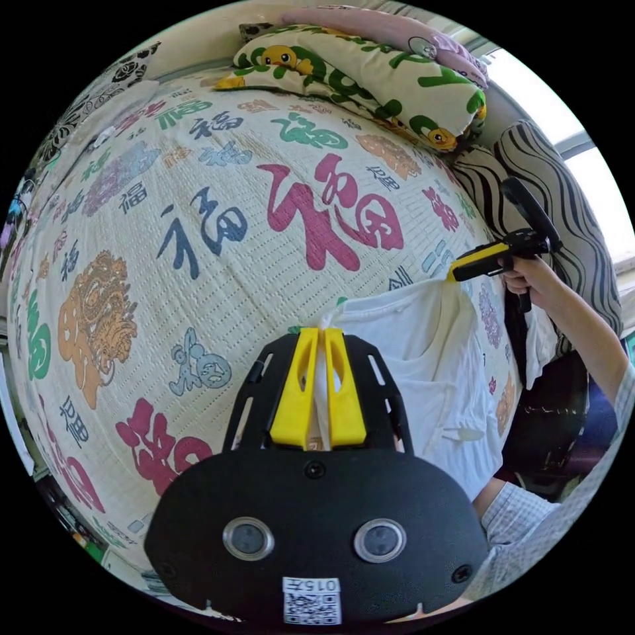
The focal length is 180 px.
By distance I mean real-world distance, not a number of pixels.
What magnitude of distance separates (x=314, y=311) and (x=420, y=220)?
0.949ft

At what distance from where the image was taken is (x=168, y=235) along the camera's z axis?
158mm

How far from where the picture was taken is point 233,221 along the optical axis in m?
0.185

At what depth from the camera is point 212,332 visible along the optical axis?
16.8 centimetres

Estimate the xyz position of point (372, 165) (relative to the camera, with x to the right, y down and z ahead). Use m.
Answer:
(0.104, -0.320, 0.281)

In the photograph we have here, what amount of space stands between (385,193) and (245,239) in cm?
26.2

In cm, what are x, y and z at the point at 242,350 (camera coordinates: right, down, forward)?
(-7.8, 2.6, 17.6)

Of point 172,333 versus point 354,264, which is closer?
point 172,333

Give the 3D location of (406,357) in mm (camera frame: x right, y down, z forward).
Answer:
(123, 47, 246)

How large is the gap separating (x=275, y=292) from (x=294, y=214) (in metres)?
0.108

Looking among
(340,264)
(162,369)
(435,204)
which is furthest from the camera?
(435,204)

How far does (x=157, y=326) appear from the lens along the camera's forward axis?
0.149 m

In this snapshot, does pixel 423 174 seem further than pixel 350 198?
Yes

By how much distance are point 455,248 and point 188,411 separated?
541 millimetres

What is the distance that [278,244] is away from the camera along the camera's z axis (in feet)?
0.655

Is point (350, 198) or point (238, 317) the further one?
point (350, 198)

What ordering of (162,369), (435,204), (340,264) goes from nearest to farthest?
(162,369), (340,264), (435,204)

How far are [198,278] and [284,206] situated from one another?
13.9 centimetres

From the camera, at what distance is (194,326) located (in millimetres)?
162

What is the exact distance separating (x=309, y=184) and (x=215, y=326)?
23.1 cm

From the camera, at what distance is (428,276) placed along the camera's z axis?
0.276 m

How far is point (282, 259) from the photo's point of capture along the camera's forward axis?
19.9 centimetres

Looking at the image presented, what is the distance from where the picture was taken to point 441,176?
393 millimetres
